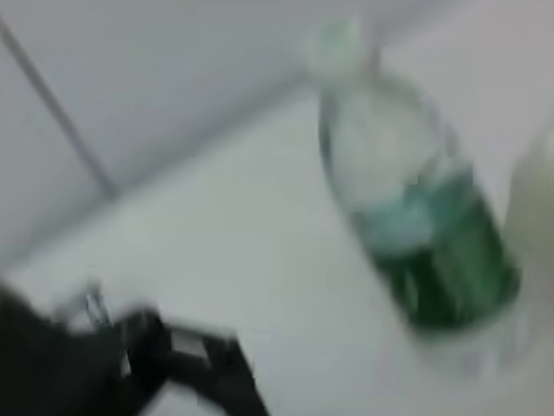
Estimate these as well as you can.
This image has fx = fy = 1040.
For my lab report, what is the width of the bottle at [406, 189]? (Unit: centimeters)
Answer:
I'd put it at 5.6 cm.
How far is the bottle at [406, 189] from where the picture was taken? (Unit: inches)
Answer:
It's 17.1 in away.
